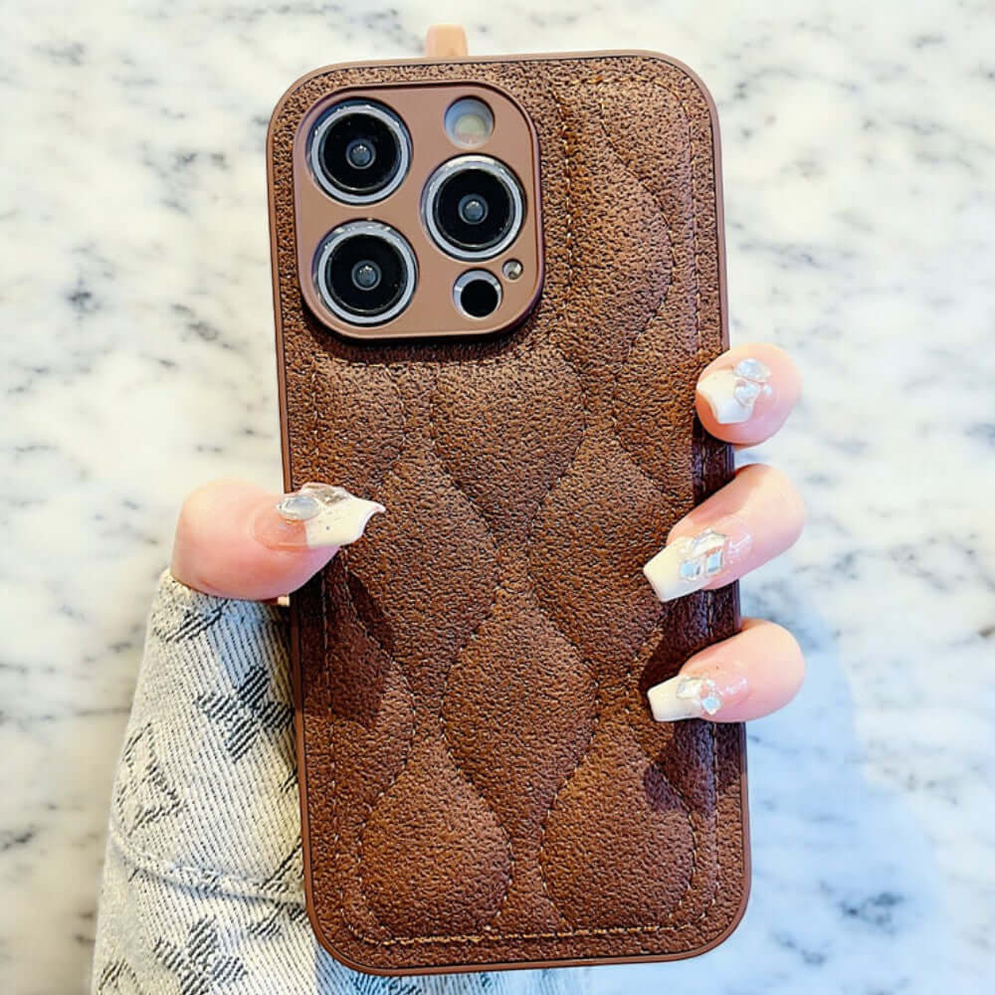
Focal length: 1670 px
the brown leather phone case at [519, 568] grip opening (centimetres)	7
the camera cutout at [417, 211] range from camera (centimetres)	27
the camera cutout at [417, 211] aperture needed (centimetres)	4
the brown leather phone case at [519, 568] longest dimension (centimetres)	15
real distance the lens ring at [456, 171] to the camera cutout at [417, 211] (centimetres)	1
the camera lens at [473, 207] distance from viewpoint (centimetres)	27
